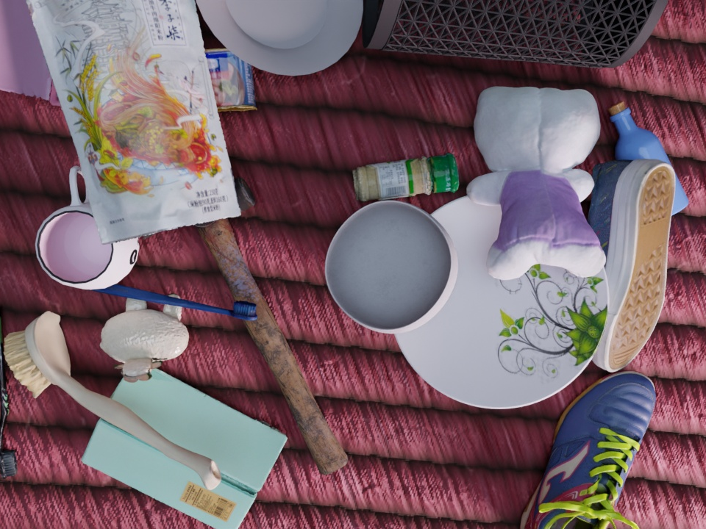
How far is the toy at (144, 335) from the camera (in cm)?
70.0
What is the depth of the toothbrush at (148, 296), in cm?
69.8
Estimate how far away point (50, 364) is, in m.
0.636
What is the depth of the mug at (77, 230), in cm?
67.6
